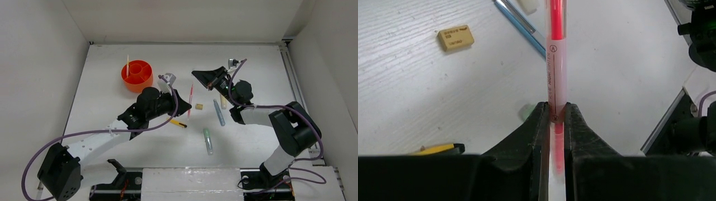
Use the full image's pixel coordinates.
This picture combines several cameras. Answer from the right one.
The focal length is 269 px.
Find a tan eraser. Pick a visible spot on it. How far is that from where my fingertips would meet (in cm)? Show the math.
Where the fingertips would meet: pixel (559, 108), depth ~ 14.9 cm
Tan eraser: pixel (455, 37), depth ~ 29.6 cm
Ahead = object depth - fingertip depth = 29.6 - 14.9 = 14.7 cm
Right of the fingertips ~ -12.1 cm
Down from the fingertips ~ -6.2 cm
Total distance = sqrt(ahead**2 + right**2 + down**2) = sqrt(14.7**2 + (-12.1)**2 + (-6.2)**2) = 20.0 cm
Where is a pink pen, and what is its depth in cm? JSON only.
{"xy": [556, 34], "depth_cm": 12.5}
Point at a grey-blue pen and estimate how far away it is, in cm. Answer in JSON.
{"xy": [515, 22], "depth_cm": 35.7}
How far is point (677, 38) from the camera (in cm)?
61.5
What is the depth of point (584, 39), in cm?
43.4
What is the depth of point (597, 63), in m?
0.438
